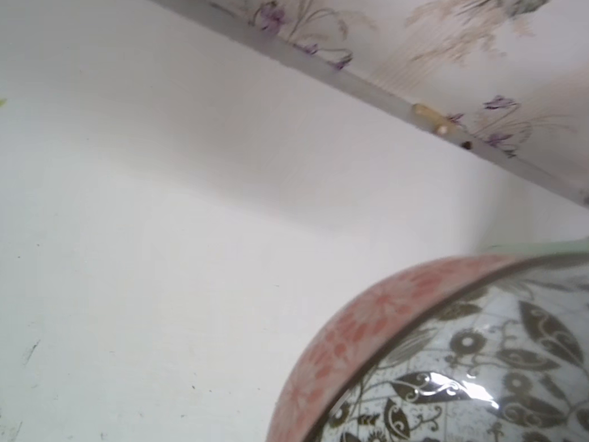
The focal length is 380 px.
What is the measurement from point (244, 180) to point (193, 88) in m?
0.060

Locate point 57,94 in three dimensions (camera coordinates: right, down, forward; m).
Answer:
(-0.127, -0.063, 0.202)

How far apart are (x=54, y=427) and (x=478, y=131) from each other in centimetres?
38.6

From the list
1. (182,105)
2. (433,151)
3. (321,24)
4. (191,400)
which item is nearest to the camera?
(191,400)

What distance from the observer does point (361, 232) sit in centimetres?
28.1

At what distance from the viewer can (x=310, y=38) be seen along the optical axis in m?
0.290

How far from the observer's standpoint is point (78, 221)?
7.80 inches

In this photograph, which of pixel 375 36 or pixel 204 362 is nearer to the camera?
pixel 204 362

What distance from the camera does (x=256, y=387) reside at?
23.1 centimetres

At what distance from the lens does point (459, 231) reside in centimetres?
32.6

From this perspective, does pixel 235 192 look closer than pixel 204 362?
No

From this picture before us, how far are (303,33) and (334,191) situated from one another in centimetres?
10.9

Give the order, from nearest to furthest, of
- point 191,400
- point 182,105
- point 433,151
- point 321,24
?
point 191,400 → point 182,105 → point 321,24 → point 433,151

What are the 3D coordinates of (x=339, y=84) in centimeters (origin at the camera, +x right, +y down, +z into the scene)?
(3.4, -9.7, 30.5)

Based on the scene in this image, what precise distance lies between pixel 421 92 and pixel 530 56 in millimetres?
76

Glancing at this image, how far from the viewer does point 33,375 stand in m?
0.179

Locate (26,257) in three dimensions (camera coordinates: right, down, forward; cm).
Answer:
(-13.6, 1.8, 18.5)

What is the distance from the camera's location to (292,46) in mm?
294

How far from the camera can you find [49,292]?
0.615 ft

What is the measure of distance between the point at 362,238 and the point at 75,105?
19.7cm

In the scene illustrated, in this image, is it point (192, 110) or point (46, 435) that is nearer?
point (46, 435)

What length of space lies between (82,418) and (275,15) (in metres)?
0.264

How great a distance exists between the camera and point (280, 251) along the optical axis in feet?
0.819
